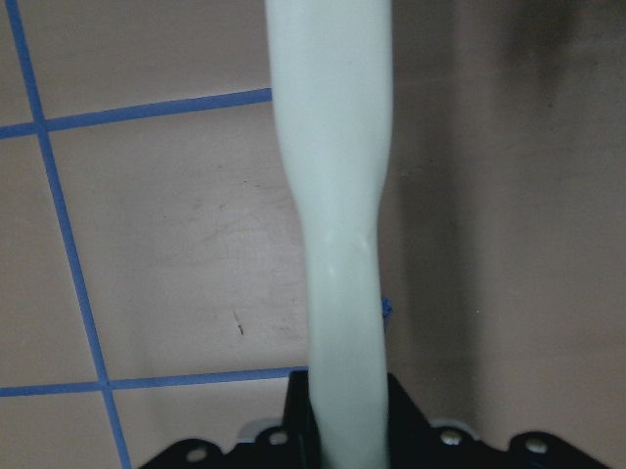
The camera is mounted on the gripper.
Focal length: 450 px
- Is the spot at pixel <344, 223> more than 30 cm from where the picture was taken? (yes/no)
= No.
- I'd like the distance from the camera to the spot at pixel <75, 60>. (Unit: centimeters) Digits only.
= 35.9
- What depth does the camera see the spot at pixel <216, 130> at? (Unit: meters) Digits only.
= 0.364
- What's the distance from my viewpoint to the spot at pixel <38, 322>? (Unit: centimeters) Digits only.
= 41.8
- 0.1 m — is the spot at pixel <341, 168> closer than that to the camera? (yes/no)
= No.
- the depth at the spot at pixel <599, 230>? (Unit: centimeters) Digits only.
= 35.9
